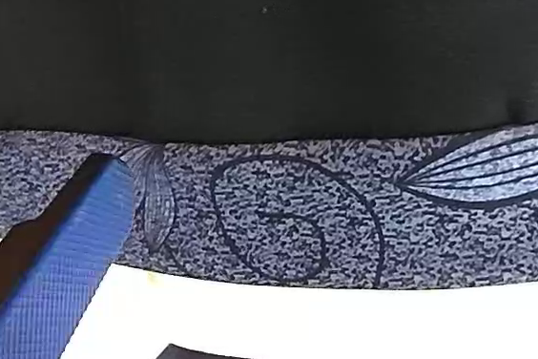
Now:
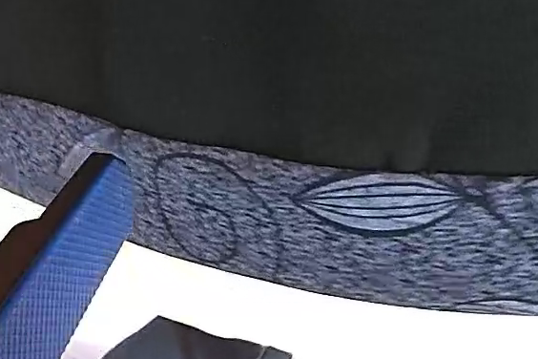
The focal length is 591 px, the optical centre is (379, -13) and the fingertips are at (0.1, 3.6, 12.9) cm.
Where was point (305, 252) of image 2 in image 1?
[414, 244]
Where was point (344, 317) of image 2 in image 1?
[465, 308]
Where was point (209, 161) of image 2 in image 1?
[283, 160]
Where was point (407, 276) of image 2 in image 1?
out of view
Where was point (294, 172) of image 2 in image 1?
[397, 150]
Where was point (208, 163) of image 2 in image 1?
[283, 163]
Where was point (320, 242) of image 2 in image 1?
[433, 227]
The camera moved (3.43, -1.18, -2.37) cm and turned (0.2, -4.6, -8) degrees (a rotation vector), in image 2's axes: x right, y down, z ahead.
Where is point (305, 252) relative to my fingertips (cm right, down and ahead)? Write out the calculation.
In image 1: (414, 244)
Lens distortion: noticeable, but triangulation still works here
With the camera's turn undone = (414, 244) rotated by (-0.2, 4.6, 8) degrees = (425, 254)
Parallax in x = 425 − 305 = 120 px
Pixels from centre = 425 − 379 = 46 px
Depth = (focal length × move right − pixels from centre × move ahead) ÷ parallax = (591 × 3.43 − 46 × (-2.37)) ÷ 120 = (2027.13 − (-109.02)) ÷ 120 = 2136.15 ÷ 120 = 17.8 cm
Right of the camera ≈ -2.4 cm
Down from the camera ≈ 8.6 cm
Offset = (right, down, depth) − fingertips = (-2.4, 8.6, 17.8) − (0.1, 3.6, 12.9) = (-2.5, 5.0, 4.9) cm
Between the fingers? no
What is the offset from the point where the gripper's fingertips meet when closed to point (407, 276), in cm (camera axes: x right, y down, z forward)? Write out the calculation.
In image 1: out of view, so can't triangulate
Depth by eye ≈ 15.8 cm
Right of the camera ≈ 0.8 cm
Down from the camera ≈ 8.4 cm
Offset = (right, down, depth) − fingertips = (0.8, 8.4, 15.8) − (0.1, 3.6, 12.9) = (0.7, 4.8, 2.9) cm
Between the fingers? no
